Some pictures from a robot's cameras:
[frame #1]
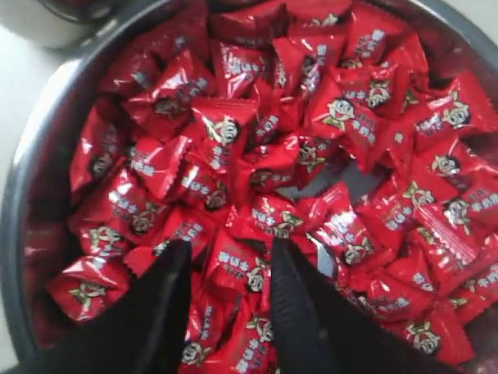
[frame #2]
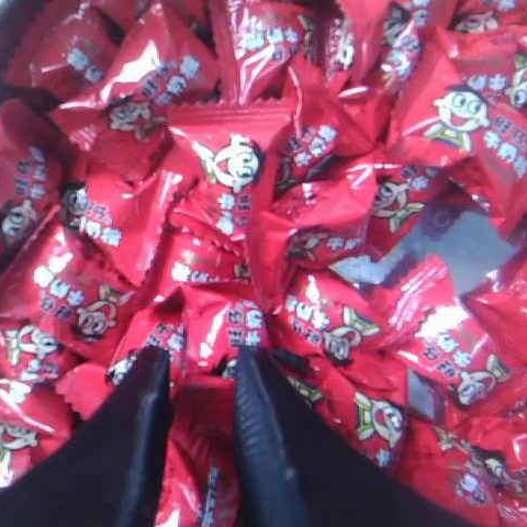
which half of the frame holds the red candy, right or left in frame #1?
Left.
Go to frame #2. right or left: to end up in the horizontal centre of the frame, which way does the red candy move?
Right.
